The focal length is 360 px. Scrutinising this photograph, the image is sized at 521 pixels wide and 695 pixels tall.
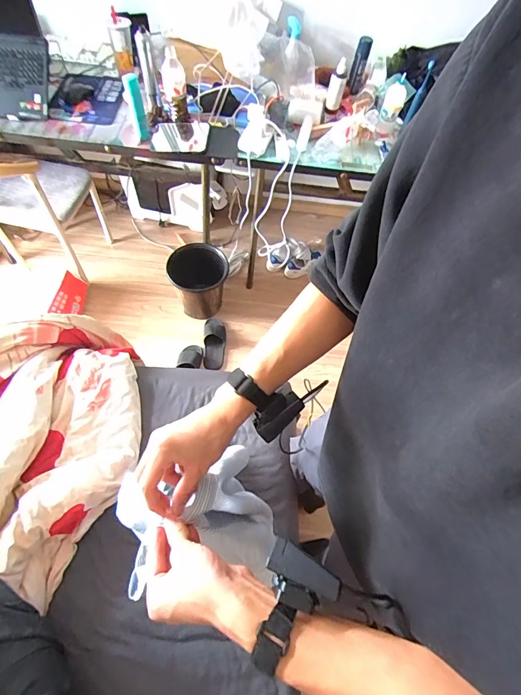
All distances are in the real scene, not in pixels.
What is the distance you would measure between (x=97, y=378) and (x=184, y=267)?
0.65 metres

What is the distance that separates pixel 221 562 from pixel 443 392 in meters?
0.27

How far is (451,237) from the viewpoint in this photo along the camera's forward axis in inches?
10.14

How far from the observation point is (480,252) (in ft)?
0.78

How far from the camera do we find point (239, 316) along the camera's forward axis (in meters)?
1.76

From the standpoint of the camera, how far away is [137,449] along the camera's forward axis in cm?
102.3

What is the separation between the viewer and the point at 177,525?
16.30 inches

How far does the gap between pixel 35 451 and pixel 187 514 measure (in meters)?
0.68

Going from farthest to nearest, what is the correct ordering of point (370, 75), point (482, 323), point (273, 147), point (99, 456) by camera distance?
point (370, 75) > point (273, 147) > point (99, 456) > point (482, 323)

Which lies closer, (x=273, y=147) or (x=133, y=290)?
(x=273, y=147)

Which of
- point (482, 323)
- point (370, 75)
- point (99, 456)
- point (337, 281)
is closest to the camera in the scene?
point (482, 323)

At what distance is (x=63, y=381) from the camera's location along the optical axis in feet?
3.39

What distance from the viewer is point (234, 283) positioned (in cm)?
185.1

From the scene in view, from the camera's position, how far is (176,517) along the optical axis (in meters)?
0.43

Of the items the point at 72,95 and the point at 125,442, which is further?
the point at 72,95

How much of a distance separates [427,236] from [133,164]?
5.464ft

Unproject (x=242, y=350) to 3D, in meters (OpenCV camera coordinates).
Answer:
(-0.087, 0.010, 1.692)

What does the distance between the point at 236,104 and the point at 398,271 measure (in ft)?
3.98

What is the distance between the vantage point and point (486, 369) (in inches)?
10.02

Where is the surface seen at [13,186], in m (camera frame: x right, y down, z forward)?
(-1.049, -0.684, 1.485)

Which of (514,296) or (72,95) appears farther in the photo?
(72,95)

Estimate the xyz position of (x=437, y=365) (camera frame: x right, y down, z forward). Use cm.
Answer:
(14.6, 1.4, 30.2)

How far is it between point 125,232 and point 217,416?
183.5cm
